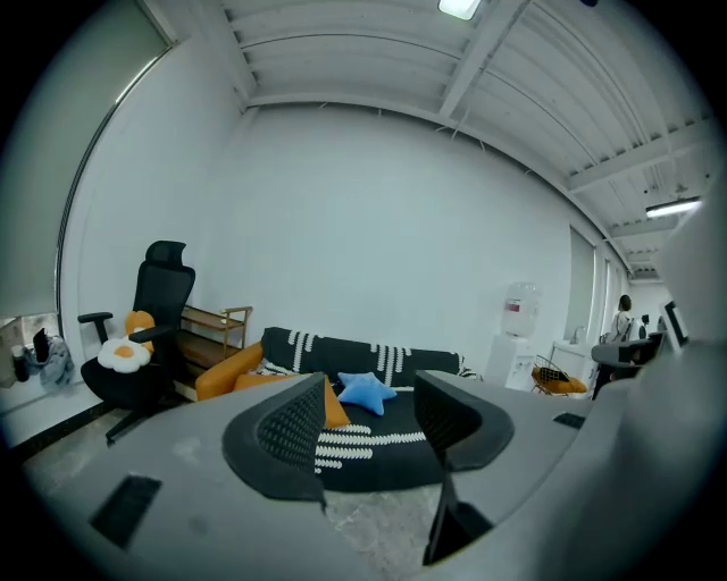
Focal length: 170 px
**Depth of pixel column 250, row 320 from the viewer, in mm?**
about 1144mm

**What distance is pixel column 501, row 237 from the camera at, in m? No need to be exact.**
about 1.29m

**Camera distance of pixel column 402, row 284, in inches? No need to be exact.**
about 48in

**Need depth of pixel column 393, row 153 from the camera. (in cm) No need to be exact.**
about 121cm

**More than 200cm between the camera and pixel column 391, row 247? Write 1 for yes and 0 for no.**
0

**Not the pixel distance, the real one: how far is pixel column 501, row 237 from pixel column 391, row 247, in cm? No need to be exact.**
about 105cm

